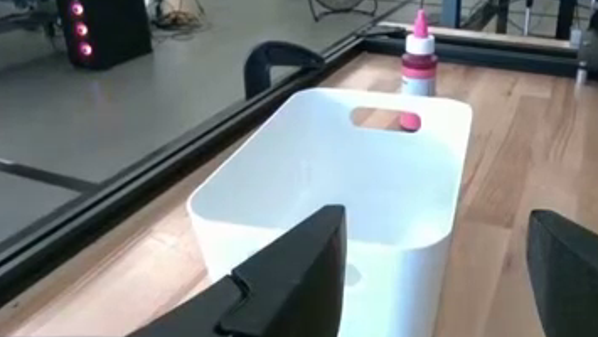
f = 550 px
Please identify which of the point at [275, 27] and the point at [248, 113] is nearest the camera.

The point at [248, 113]

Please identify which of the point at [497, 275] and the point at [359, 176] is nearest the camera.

The point at [497, 275]

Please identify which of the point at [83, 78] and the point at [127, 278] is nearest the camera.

The point at [127, 278]

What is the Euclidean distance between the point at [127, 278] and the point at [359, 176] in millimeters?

168 mm

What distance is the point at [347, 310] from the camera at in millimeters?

275 mm

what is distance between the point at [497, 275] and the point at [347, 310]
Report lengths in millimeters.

127 mm

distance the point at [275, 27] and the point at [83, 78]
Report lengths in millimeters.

1457 mm

